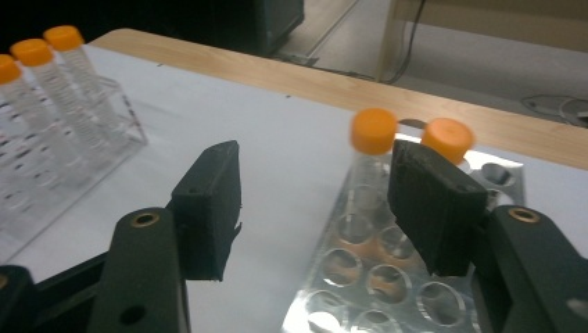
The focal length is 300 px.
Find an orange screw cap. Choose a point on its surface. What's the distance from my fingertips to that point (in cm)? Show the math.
Where the fingertips would meet: pixel (317, 184), depth ≈ 11.2 cm
Orange screw cap: pixel (61, 36), depth ≈ 21.8 cm
Ahead = object depth - fingertip depth = 21.8 - 11.2 = 10.6 cm
Right of the fingertips ≈ -17.8 cm
Down from the fingertips ≈ -10.1 cm
Straight-line distance = sqrt(ahead^2 + right^2 + down^2) = sqrt(10.6^2 + (-17.8)^2 + (-10.1)^2) = 23.0 cm
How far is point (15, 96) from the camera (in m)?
0.208
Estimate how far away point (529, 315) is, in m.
0.052
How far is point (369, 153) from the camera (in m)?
0.133
